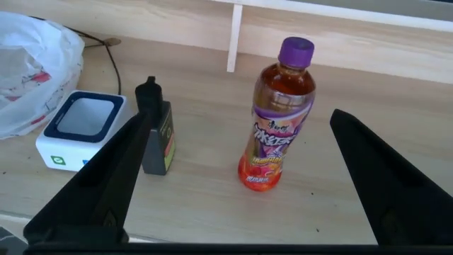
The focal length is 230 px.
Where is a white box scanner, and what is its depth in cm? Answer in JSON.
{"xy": [93, 114], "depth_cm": 35.1}
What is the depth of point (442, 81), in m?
0.59
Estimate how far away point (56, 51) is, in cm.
50.2
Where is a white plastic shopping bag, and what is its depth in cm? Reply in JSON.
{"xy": [41, 47], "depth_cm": 51.6}
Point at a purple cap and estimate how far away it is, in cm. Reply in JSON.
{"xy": [298, 47], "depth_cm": 20.2}
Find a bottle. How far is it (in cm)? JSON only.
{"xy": [284, 94], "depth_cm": 21.5}
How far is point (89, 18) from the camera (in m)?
0.64
